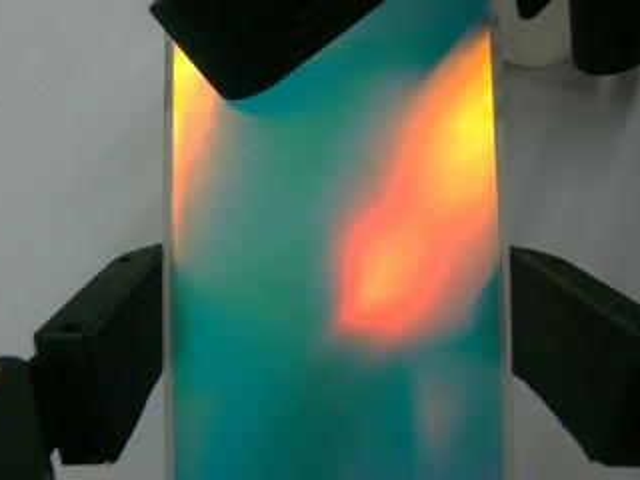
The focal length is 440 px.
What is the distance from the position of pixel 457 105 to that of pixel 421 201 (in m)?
0.02

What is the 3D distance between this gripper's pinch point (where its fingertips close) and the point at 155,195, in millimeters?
128

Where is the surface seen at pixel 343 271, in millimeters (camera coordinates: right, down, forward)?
(4, 6, 78)

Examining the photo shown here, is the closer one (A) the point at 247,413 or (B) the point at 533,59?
(A) the point at 247,413

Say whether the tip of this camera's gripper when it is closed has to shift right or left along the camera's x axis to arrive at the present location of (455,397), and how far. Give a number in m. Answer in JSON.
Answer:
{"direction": "right", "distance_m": 0.020}

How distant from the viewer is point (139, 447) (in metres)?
0.15

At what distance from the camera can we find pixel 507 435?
0.262 feet

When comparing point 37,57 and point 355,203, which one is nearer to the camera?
point 355,203

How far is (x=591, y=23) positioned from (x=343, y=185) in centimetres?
15.3

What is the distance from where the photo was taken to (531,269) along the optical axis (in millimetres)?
82

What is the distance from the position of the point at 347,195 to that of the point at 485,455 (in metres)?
0.05

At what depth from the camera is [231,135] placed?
79mm

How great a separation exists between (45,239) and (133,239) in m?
0.04

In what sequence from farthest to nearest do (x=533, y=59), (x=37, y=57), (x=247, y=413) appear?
1. (x=37, y=57)
2. (x=533, y=59)
3. (x=247, y=413)

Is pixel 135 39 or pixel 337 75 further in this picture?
pixel 135 39

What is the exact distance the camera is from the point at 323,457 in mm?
75

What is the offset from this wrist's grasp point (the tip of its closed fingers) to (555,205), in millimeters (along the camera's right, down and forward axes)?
(101, -23, 84)

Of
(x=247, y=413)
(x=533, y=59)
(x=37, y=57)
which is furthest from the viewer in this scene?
(x=37, y=57)

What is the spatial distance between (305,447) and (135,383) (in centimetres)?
3.2

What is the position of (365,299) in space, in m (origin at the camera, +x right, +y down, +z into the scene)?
(0.008, 0.010, 0.078)

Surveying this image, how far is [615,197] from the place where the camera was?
7.82 inches

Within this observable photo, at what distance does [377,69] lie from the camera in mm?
80

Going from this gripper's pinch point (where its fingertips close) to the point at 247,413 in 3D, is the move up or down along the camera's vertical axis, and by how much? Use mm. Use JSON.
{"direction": "down", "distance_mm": 23}

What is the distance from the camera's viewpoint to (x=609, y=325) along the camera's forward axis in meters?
0.07

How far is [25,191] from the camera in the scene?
8.26 inches

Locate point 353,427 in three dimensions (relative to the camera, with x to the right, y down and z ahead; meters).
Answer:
(0.006, 0.033, 0.076)

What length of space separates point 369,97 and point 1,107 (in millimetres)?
255
